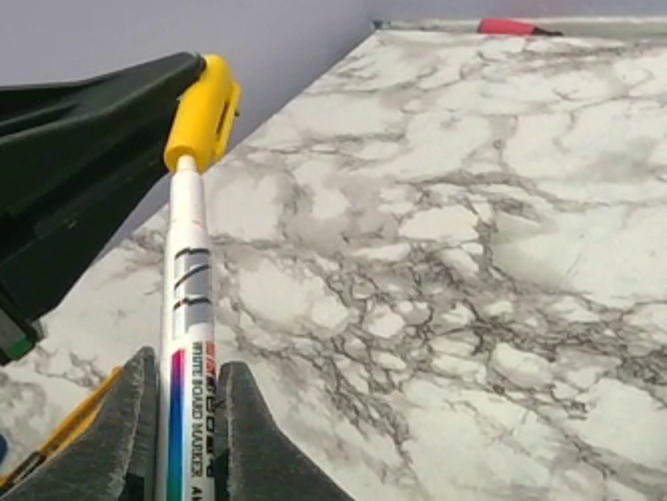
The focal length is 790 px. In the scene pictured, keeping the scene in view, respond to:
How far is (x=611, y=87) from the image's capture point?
62.6 centimetres

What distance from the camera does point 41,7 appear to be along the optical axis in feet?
2.073

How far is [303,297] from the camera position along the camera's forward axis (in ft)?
1.785

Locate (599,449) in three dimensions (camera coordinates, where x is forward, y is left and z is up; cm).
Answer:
(38.7, -12.5, -9.5)

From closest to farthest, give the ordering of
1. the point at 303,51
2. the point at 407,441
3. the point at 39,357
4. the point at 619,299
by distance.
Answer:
the point at 407,441 < the point at 619,299 < the point at 39,357 < the point at 303,51

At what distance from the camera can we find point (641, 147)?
0.557 meters

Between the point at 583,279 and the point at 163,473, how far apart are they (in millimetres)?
405

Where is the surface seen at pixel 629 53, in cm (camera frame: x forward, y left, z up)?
(65.4, -23.0, 15.4)

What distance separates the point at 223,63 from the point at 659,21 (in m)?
0.572

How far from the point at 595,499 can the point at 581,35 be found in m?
0.468

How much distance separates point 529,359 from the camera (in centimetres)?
44.3

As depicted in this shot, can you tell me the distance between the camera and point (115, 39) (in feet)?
2.256

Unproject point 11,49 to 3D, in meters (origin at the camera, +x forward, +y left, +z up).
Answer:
(0.620, 0.264, 0.166)

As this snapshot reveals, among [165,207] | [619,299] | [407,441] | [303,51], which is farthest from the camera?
[303,51]

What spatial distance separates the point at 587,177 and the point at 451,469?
0.799 ft

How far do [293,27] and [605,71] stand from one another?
326 mm

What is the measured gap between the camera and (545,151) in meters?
0.588

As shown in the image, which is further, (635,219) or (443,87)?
(443,87)

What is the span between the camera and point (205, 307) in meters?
0.148

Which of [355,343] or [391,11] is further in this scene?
[391,11]

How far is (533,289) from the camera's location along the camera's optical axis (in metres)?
0.484

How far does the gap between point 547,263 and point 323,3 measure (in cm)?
46.9

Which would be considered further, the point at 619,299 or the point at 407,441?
the point at 619,299
